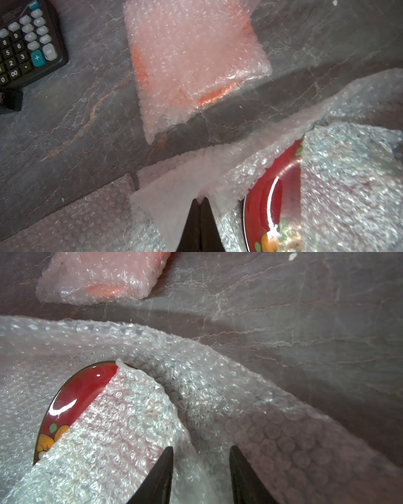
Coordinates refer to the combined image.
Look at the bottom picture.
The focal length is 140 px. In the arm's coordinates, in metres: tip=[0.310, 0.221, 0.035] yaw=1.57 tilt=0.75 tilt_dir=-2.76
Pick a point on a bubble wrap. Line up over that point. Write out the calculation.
Bubble wrap: pixel (135, 417)
Where the gripper would land: (207, 448)
Error right in the image: about -0.056 m
Error up in the image: about 0.021 m
Image right, in the arm's axes = (cos(yaw), sin(yaw)) = (cos(1.57), sin(1.57)) = (0.001, 1.000)
Image up, in the arm's axes = (-sin(yaw), cos(yaw)) = (-1.000, 0.001)
Move = error right * image right + error up * image up = -0.056 * (0.001, 1.000) + 0.021 * (-1.000, 0.001) = (-0.021, -0.056) m
Goal = tip + move = (0.310, 0.221) + (-0.021, -0.056) = (0.289, 0.165) m
Distance to move = sqrt((-0.021)^2 + (-0.056)^2) = 0.060 m
Lined up before moving (within 0.02 m)? 0.060 >= 0.02, so no
